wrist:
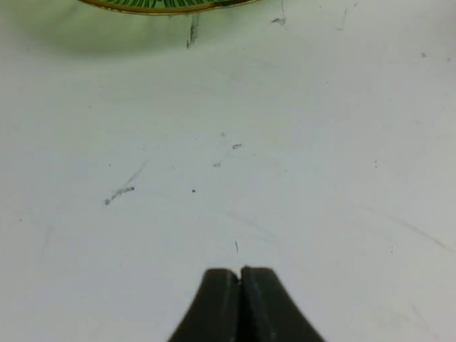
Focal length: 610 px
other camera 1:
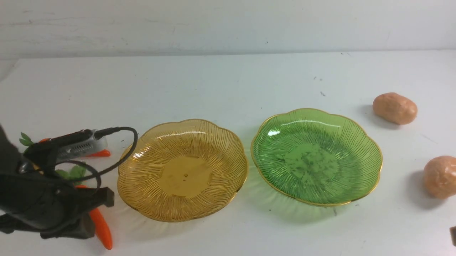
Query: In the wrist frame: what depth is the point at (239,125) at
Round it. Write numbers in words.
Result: twelve inches
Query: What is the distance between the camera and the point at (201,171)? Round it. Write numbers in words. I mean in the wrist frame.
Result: twelve inches
